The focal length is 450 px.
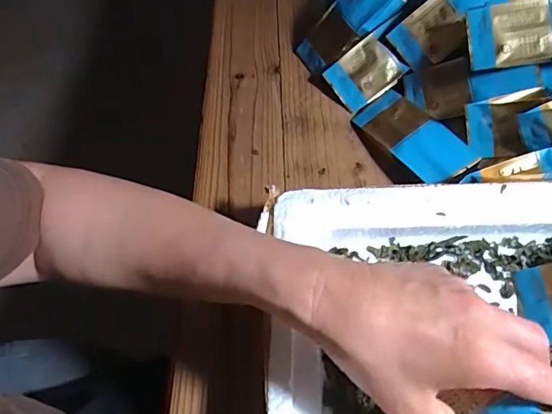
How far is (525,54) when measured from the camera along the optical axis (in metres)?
0.36

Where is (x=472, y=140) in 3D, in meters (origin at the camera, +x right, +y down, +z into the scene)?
(0.180, -0.060, 0.393)

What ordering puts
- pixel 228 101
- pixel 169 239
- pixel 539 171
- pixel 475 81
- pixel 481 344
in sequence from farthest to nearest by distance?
1. pixel 228 101
2. pixel 475 81
3. pixel 539 171
4. pixel 169 239
5. pixel 481 344

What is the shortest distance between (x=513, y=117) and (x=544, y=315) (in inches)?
6.67

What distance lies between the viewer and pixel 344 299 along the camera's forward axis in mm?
231

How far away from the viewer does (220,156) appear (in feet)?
1.51

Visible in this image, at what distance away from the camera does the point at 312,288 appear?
0.24 meters

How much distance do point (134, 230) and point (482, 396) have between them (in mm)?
218

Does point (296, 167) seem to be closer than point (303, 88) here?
Yes

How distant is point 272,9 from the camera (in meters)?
0.59

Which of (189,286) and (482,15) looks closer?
(189,286)

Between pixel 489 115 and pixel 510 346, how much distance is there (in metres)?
0.23

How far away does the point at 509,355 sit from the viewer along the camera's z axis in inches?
8.66

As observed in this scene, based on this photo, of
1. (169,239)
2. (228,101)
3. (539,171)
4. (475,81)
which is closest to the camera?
(169,239)

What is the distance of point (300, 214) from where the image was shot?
349mm

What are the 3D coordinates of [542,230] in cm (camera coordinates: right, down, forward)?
(21.3, 1.9, 34.5)

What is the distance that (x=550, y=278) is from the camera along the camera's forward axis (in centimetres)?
31.8

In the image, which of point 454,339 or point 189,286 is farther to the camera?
point 189,286

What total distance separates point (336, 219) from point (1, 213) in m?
0.21

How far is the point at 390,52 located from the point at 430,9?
0.06 metres

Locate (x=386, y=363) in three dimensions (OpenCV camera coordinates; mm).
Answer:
(54, 74, 223)

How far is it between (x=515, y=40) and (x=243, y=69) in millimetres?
286

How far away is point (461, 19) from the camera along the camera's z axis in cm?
41.1
